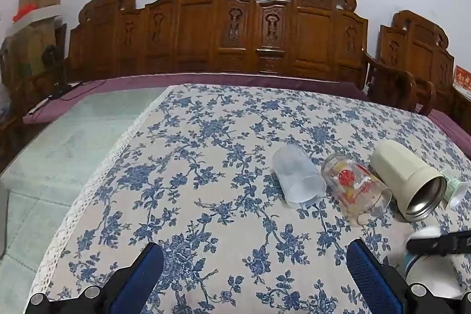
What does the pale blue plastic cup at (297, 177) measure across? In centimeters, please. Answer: 5.4 cm.
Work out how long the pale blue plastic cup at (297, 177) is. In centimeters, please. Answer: 9.5 cm.
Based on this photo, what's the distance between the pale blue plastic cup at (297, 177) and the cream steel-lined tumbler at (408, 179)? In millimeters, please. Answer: 170 mm.
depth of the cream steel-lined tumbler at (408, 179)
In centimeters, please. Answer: 27.9 cm.
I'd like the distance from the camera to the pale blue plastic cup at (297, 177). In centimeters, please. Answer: 29.2 cm.
